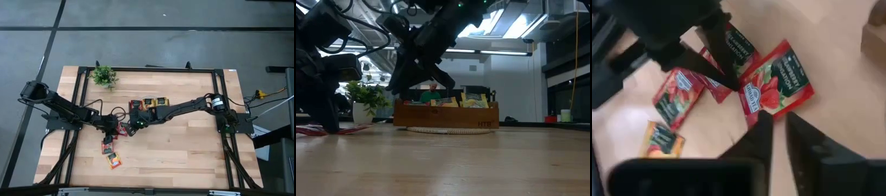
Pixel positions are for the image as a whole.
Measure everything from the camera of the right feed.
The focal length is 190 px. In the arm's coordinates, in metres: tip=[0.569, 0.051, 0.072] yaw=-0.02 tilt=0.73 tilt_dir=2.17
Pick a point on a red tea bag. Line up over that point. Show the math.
Red tea bag: pixel (775, 86)
Going straight down, the gripper lands at: (810, 126)
Gap right in the picture ≈ -0.031 m
Gap up in the picture ≈ 0.038 m
Picture right, in the arm's axes = (cos(yaw), sin(yaw)) = (cos(-0.02), sin(-0.02)) = (1.000, -0.020)
Picture up, in the arm's axes = (-sin(yaw), cos(yaw)) = (0.020, 1.000)
Move = gap right * picture right + gap up * picture up = -0.031 * (1.000, -0.020) + 0.038 * (0.020, 1.000) = (-0.030, 0.039) m
New position = tip + move = (0.569, 0.051) + (-0.030, 0.039) = (0.539, 0.090) m
Distance to move = sqrt((-0.030)^2 + 0.039^2) = 0.049 m
Lined up before moving (within 0.02 m)? 0.049 >= 0.02, so no
